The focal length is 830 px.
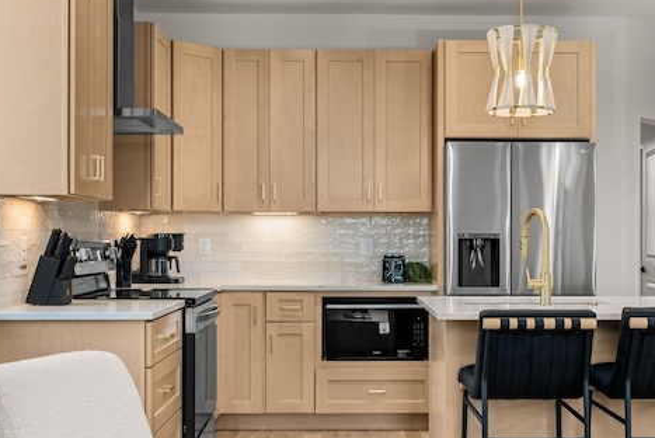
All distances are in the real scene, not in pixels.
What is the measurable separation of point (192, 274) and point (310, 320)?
104cm

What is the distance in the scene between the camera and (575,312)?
2.87 meters

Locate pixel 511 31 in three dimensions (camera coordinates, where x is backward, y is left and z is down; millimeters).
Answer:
(-3392, -756, -770)

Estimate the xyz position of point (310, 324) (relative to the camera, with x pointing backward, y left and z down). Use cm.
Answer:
(-517, 10, 66)

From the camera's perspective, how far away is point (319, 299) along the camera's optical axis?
16.9 ft

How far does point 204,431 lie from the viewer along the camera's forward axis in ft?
14.2

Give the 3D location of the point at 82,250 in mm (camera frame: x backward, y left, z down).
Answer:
(-4089, 1196, 154)

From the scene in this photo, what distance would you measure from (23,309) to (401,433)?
2.58 meters

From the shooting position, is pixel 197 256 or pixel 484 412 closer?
pixel 484 412

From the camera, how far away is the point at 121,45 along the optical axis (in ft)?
13.7

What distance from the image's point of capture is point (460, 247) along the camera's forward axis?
5.04 meters

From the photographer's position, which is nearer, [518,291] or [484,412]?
[484,412]

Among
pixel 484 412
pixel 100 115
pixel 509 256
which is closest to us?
pixel 484 412

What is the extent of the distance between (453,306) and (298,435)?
6.80 feet

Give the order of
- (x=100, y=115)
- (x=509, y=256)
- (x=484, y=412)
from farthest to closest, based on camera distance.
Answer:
(x=509, y=256)
(x=100, y=115)
(x=484, y=412)

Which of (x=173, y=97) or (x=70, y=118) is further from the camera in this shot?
(x=173, y=97)

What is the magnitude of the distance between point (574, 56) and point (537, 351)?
9.13 ft

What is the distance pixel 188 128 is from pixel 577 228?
8.20 ft

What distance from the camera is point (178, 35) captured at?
5.68 m

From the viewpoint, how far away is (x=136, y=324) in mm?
3324

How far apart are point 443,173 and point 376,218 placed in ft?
2.68

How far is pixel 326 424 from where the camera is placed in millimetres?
5246

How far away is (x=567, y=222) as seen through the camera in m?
4.99
